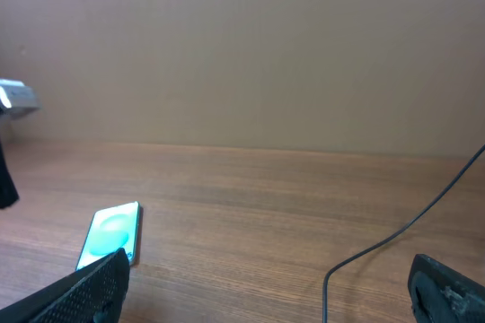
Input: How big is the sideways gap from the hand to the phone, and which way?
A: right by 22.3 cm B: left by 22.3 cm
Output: B
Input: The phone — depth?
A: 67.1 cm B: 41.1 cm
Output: B
